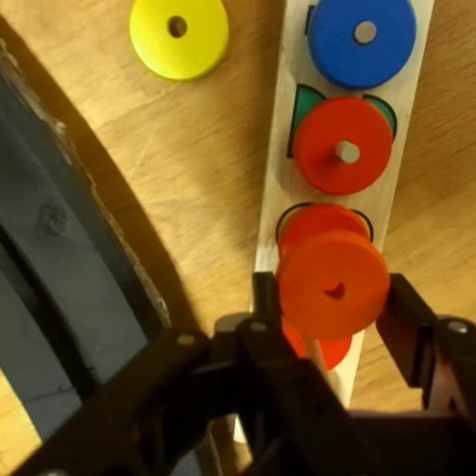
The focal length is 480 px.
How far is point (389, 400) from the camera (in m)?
0.250
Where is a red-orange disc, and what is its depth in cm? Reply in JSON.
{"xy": [325, 175], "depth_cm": 18.5}
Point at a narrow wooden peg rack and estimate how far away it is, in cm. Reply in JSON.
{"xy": [279, 182], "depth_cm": 19.7}
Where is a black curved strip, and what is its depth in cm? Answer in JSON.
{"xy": [34, 199], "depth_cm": 17.0}
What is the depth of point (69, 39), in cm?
19.0
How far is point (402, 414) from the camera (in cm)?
9.8
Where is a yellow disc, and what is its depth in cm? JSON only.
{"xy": [178, 39], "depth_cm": 18.1}
